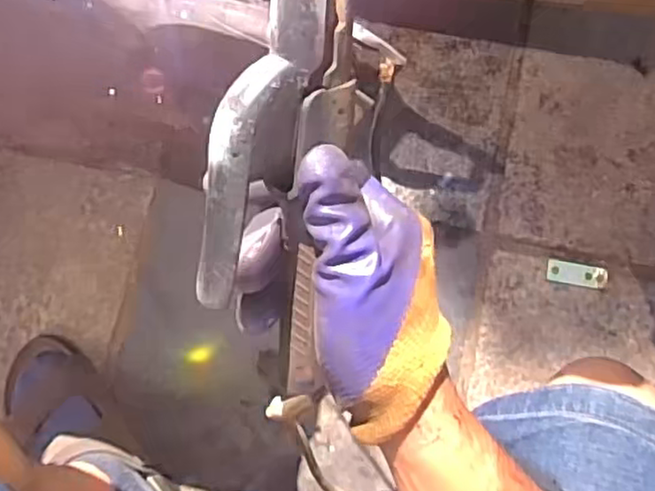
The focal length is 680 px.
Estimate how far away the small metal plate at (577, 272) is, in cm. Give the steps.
Opposite edges: (546, 269), (608, 280)
Actual size ≈ 7.6 cm
Size in pixels = √((608 − 546)² + (280 − 269)²) = 63 px
Distance = focal length × actual size ÷ size in pixels = 680 × 7.6 ÷ 63 = 82.0 cm
